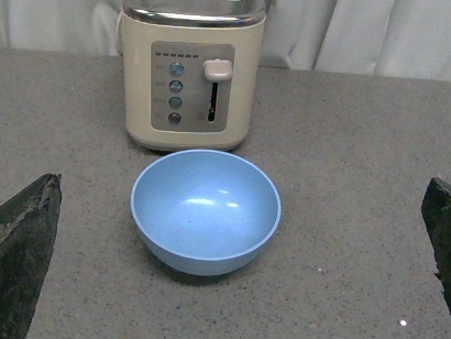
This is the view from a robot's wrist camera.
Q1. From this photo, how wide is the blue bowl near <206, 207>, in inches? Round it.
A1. 5 inches

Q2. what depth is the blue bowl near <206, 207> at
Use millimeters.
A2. 449 millimeters from the camera.

